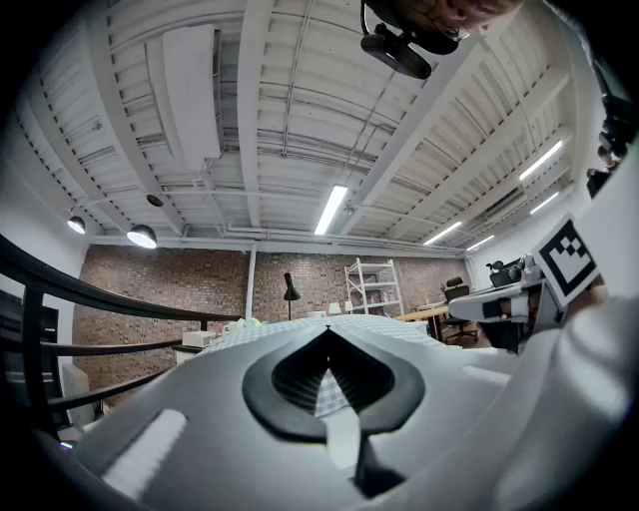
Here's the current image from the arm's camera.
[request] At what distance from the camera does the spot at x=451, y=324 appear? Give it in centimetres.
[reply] 216
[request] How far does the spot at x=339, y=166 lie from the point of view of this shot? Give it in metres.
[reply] 2.15
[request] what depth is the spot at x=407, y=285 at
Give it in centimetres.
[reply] 395
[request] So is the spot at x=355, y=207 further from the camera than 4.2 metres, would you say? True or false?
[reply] false
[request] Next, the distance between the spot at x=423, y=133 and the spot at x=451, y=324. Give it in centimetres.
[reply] 313
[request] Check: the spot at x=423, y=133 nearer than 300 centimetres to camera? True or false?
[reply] true
